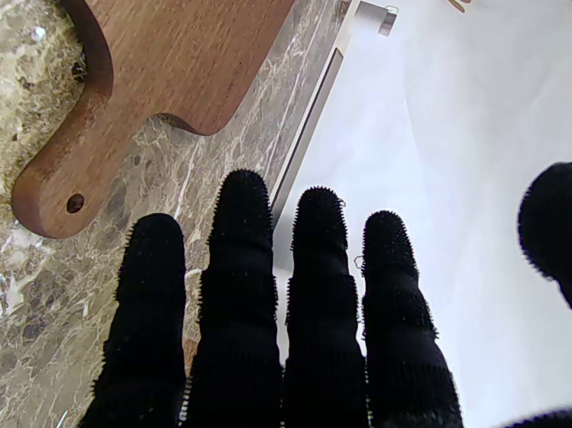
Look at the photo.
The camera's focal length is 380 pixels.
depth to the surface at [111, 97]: 8 in
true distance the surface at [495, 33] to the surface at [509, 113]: 6 in
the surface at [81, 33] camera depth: 7 in
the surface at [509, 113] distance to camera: 22 in
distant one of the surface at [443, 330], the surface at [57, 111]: the surface at [443, 330]
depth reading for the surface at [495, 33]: 23 in
